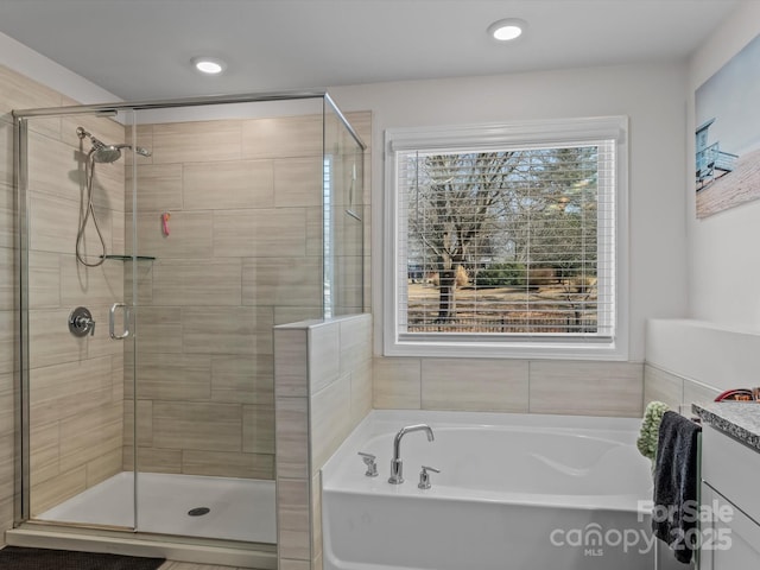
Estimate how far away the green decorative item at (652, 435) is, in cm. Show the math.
Opposite edges: (659, 401), (643, 456)
Physical span ≈ 21.2 cm
Span in pixels = √((659 - 643)² + (456 - 401)²) = 57 px
Focal length ≈ 510 px
Distance = focal length · physical span / span in pixels = 510 · 21.2 / 57 = 189.7 cm
